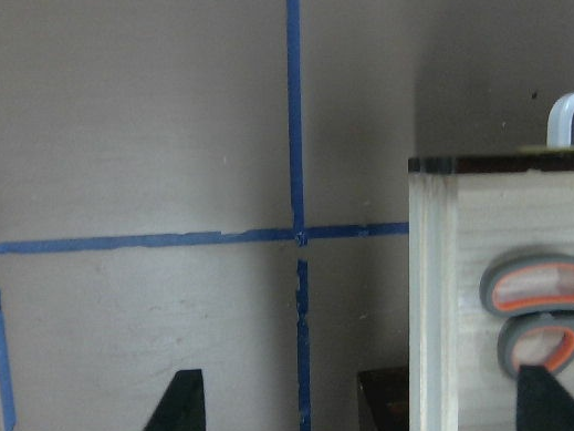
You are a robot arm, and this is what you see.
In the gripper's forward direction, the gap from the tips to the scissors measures 15.4 cm.
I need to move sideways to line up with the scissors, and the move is 13.5 cm right.
